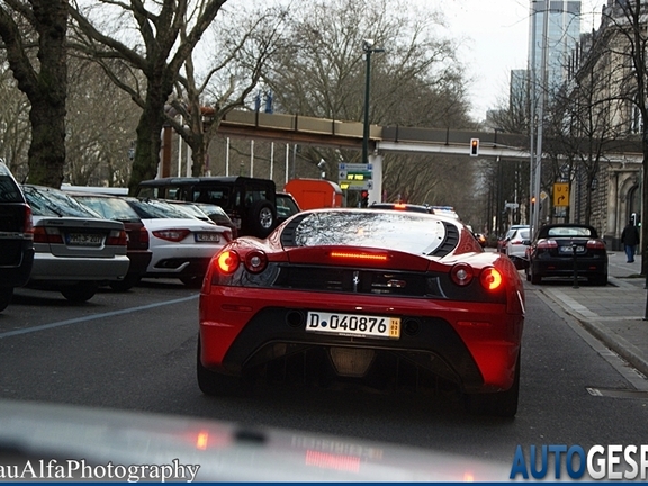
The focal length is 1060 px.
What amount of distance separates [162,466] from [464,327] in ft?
11.5

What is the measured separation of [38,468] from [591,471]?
208 cm

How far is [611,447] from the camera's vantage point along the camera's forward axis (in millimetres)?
5524

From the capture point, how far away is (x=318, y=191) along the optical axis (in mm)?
51601

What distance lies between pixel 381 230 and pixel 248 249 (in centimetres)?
95

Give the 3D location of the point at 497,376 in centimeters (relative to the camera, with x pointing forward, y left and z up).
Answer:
(599, -99, -76)

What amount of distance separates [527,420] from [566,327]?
7341 millimetres

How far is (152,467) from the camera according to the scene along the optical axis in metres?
2.63

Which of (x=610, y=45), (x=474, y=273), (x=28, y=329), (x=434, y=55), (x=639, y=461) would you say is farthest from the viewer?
(x=434, y=55)

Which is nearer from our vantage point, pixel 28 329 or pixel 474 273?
pixel 474 273

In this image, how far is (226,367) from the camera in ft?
20.4

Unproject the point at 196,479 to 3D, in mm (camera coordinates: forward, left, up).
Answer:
(2500, 301, -559)

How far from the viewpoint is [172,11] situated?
32719 mm

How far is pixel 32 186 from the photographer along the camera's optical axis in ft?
44.8

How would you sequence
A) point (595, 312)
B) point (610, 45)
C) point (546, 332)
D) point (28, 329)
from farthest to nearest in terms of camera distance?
point (610, 45) > point (595, 312) > point (546, 332) > point (28, 329)

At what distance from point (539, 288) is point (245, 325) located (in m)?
17.8

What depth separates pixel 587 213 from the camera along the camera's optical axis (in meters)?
37.9

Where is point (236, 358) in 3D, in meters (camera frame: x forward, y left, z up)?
(6.15, 0.51, -0.67)

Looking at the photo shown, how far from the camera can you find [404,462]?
2919 mm

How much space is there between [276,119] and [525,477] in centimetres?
6109

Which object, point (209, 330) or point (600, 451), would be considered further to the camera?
point (209, 330)

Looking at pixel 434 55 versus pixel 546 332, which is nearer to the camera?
pixel 546 332

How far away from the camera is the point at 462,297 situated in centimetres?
603
